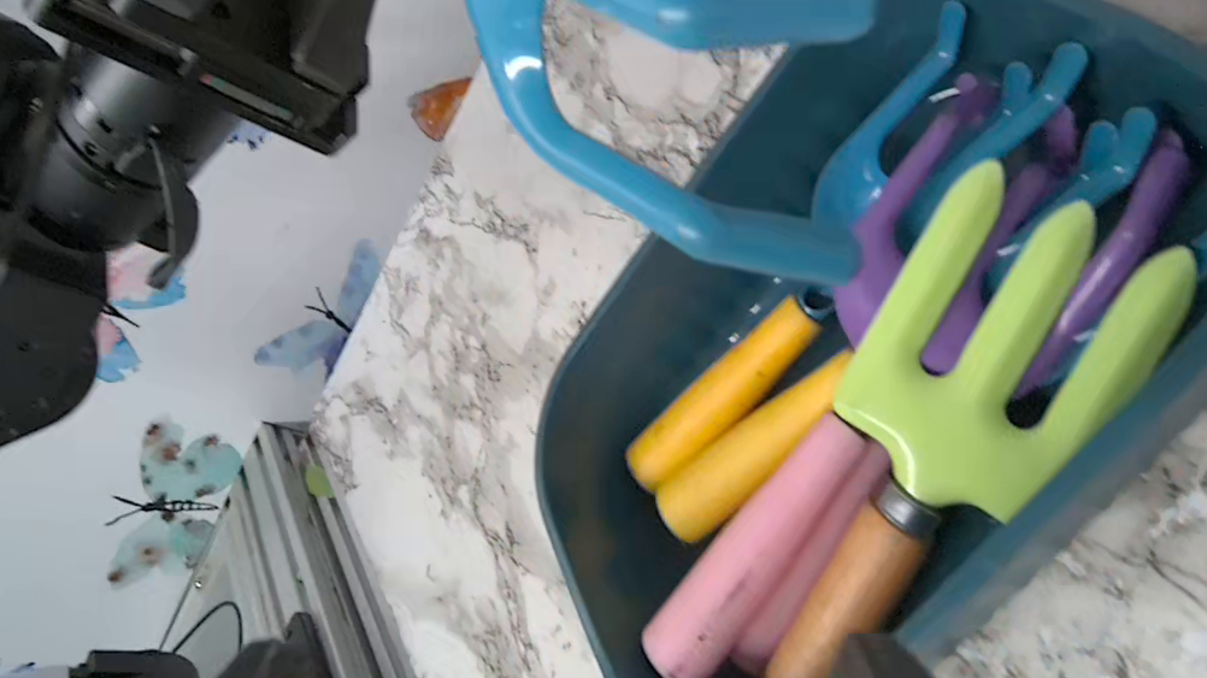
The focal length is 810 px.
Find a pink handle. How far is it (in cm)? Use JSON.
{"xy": [696, 626], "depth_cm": 27.1}
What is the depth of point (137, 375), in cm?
67.5
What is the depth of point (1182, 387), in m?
0.180
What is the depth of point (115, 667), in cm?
40.9
